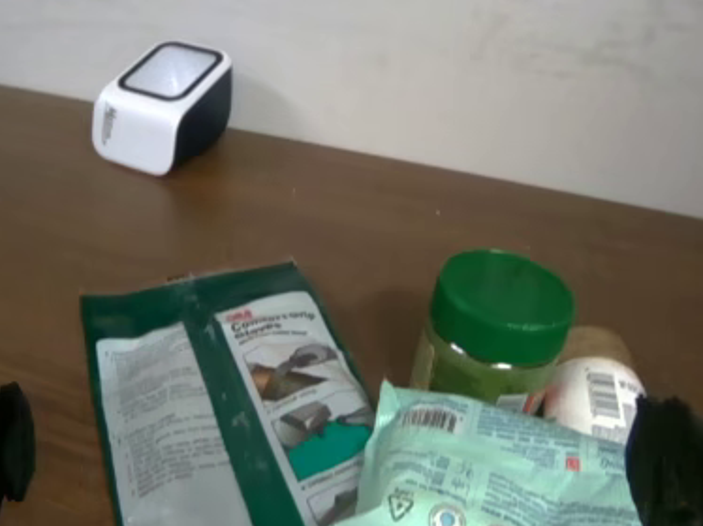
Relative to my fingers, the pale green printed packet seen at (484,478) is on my right.
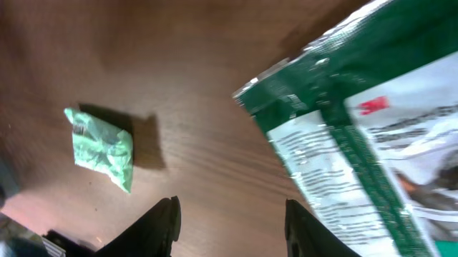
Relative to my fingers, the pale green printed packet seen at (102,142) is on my left.
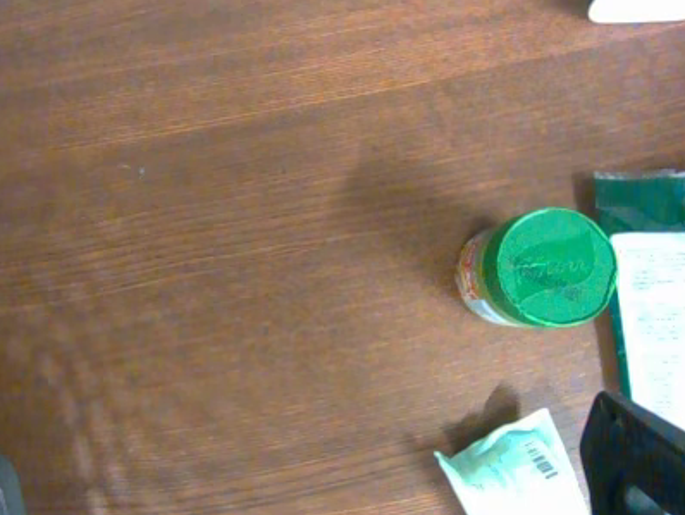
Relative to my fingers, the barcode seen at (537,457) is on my right.
